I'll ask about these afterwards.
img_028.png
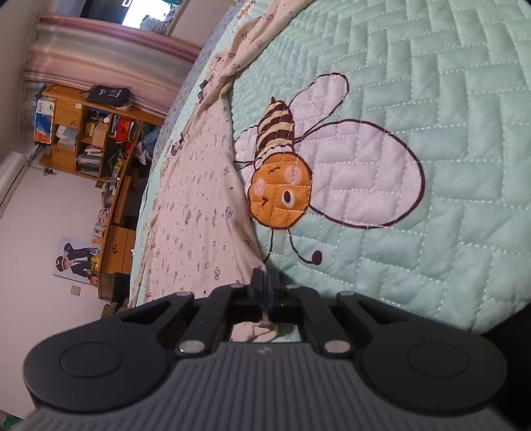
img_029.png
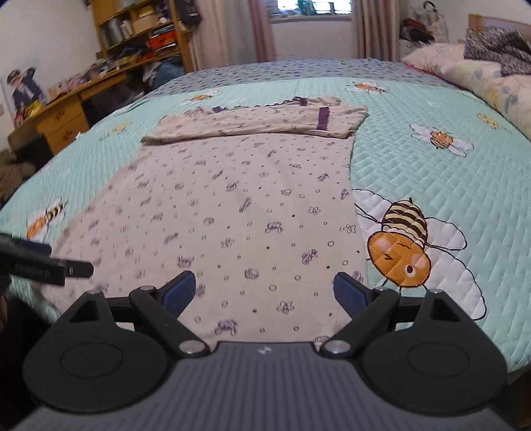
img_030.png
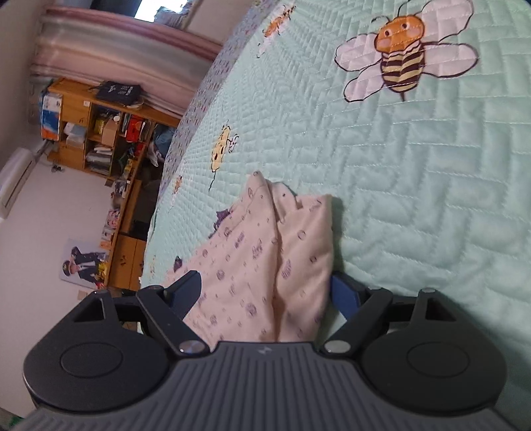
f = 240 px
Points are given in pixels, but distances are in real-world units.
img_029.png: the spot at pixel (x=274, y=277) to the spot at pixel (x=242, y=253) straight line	4.5 cm.
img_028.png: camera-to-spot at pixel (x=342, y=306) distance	8.4 cm.
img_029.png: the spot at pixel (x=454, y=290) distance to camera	17.6 cm.
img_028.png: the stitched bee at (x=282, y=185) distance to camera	17.1 cm.
